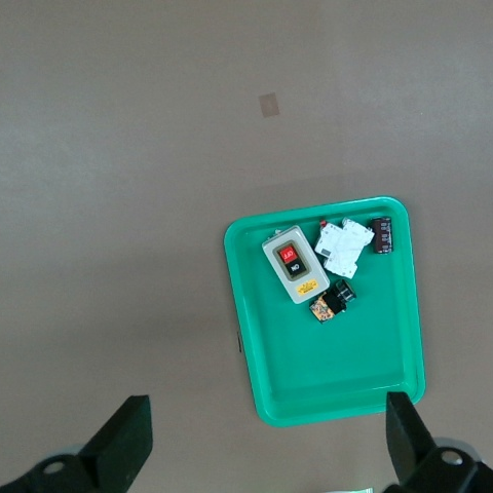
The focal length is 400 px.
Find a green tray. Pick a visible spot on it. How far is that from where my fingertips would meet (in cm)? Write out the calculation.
Where the fingertips would meet: pixel (271, 401), depth ≈ 16.4 cm
Green tray: pixel (335, 369), depth ≈ 63.5 cm
Ahead = object depth - fingertip depth = 63.5 - 16.4 = 47.1 cm
Right of the fingertips ≈ 7.3 cm
Down from the fingertips ≈ 12.7 cm
Distance = √(ahead² + right² + down²) = √(47.1² + 7.3² + 12.7²) = 49.3 cm
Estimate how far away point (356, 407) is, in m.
0.626
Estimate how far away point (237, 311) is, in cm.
59.9
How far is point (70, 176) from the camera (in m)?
0.572
